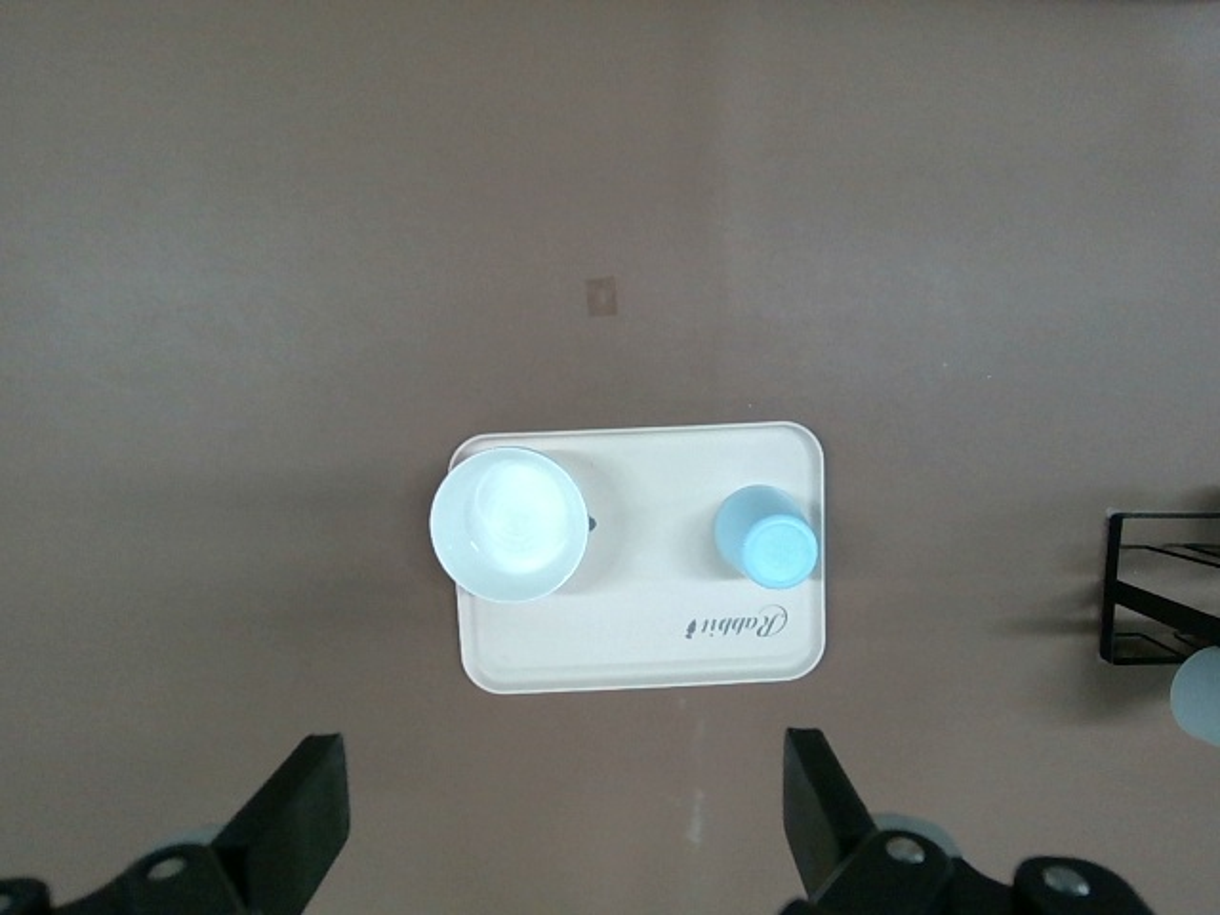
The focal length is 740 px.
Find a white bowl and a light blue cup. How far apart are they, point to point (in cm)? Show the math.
White bowl: pixel (509, 515), depth ≈ 59.7 cm
Light blue cup: pixel (765, 534), depth ≈ 52.0 cm
Gap across the image ≈ 19.1 cm
Depth gap = 59.7 − 52.0 = 7.7 cm
Straight-line distance = √(gap across the image² + depth gap²) = √(19.1² + 7.7²) = 20.6 cm
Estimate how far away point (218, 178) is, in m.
0.581
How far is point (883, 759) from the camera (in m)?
0.643
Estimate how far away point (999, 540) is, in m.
0.623
